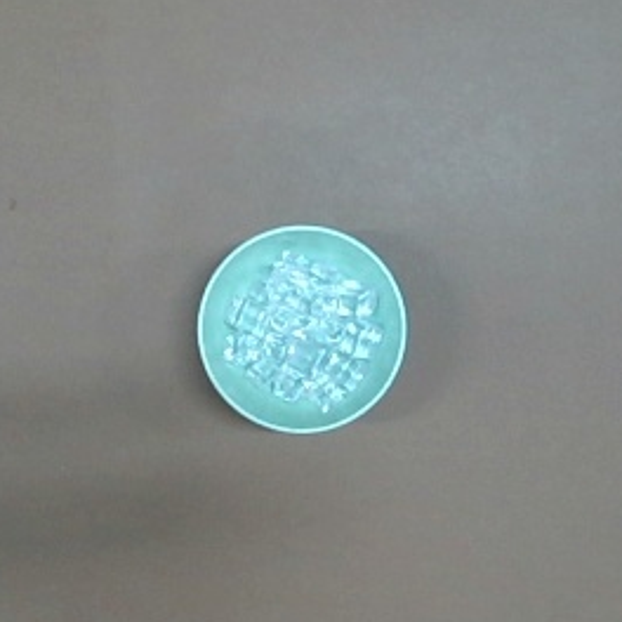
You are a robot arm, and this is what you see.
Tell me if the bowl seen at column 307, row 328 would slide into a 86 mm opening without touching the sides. No
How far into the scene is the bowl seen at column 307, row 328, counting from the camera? 617 mm from the camera.
